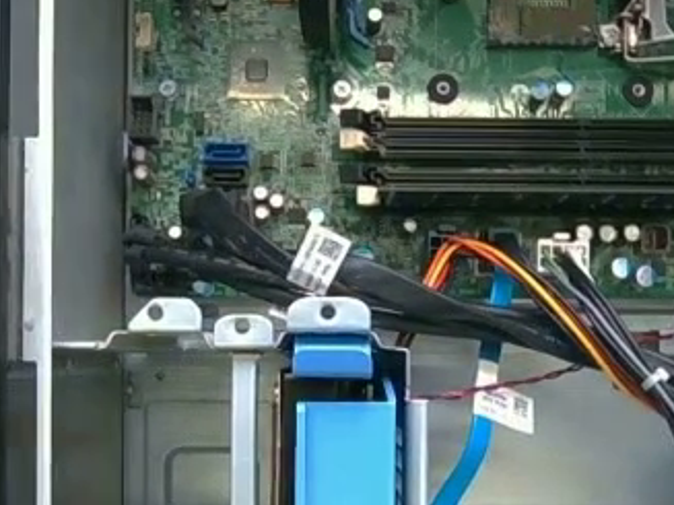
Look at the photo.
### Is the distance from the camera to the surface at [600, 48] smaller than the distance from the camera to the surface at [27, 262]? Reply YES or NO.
NO

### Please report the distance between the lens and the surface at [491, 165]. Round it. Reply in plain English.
About 31 cm.

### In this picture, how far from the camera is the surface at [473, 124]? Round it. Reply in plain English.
It's about 32 cm away.

